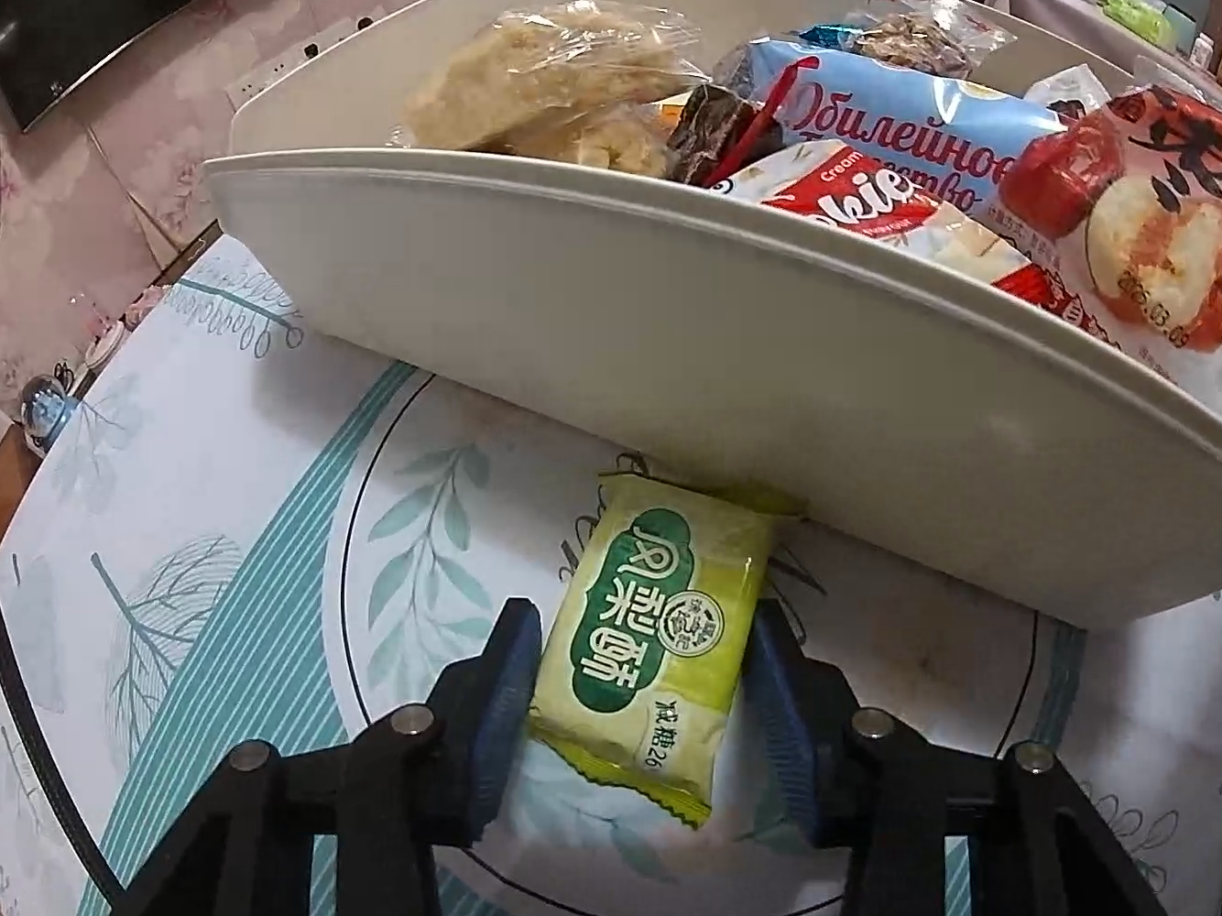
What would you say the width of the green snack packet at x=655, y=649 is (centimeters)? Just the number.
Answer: 3.9
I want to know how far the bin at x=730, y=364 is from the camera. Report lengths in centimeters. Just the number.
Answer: 9.3
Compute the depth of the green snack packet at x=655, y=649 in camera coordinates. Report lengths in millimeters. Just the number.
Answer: 109
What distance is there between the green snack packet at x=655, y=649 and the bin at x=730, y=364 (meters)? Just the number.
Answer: 0.057
